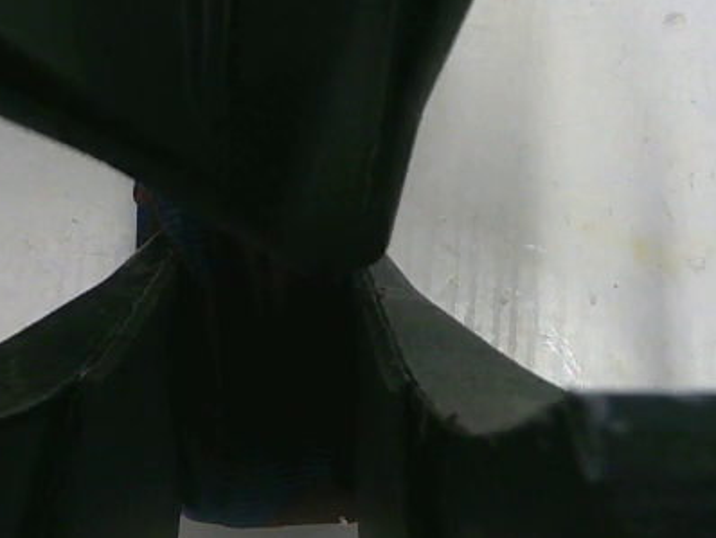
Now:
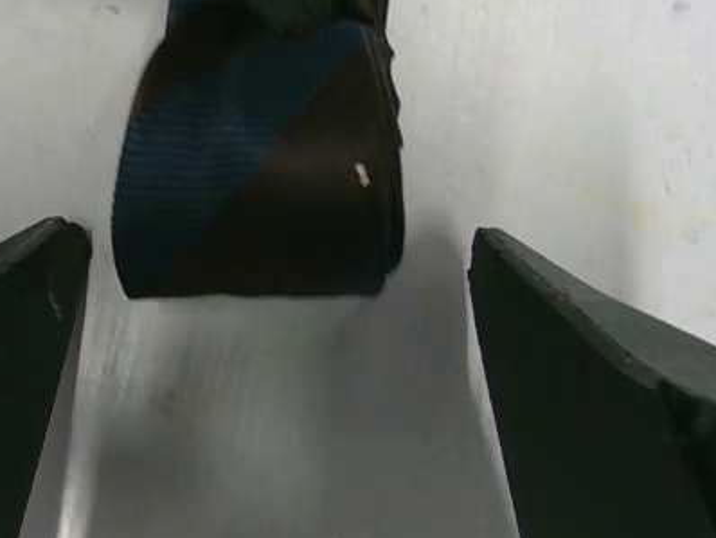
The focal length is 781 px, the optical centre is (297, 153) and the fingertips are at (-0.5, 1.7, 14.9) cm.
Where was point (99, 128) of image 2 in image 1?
[84, 218]
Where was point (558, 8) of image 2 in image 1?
[543, 35]
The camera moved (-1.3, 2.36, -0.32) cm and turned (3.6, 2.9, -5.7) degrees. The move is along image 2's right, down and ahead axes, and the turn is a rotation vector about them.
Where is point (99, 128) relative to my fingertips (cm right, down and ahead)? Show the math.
Match in image 1: (84, 218)
Lens distortion: small
Without the rotation = (84, 218) rotated by (-3.6, -2.9, 5.7) degrees = (31, 245)
Shift in y = 245 − 128 = 117 px
Pixels from centre = 245 − 153 = 92 px
Depth = (focal length × move down − pixels from centre × move ahead) / shift = (781 × 2.36 − 92 × (-0.32)) / 117 = (1843.16 − (-29.44)) / 117 = 1872.6 / 117 = 16.0 cm
Right of the camera = (x − centre x) × depth / focal length = (99 − 297) × 16.0 / 781 = -4.1 cm
Down from the camera = (y − centre y) × depth / focal length = (128 − 153) × 16.0 / 781 = -0.5 cm
From the fingertips = (right, down, depth) − fingertips = (-4.1, -0.5, 16.0) − (-0.5, 1.7, 14.9) = (-3.6, -2.2, 1.1) cm
Would closing now pinch that exact spot? no
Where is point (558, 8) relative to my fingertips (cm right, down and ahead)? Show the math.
Match in image 1: (543, 35)
Lens distortion: small
Without the rotation = (543, 35) rotated by (-3.6, -2.9, 5.7) degrees = (507, 109)
Shift in y = 109 − 8 = 101 px
Pixels from centre = 109 − 153 = -44 px
Depth = (focal length × move down − pixels from centre × move ahead) / shift = (781 × 2.36 − (-44) × (-0.32)) / 101 = (1843.16 − 14.08) / 101 = 1829.08 / 101 = 18.1 cm
Right of the camera = (x − centre x) × depth / focal length = (558 − 297) × 18.1 / 781 = 6.0 cm
Down from the camera = (y − centre y) × depth / focal length = (8 − 153) × 18.1 / 781 = -3.4 cm
From the fingertips = (right, down, depth) − fingertips = (6.0, -3.4, 18.1) − (-0.5, 1.7, 14.9) = (6.5, -5.1, 3.2) cm
Would closing now pinch that exact spot? no
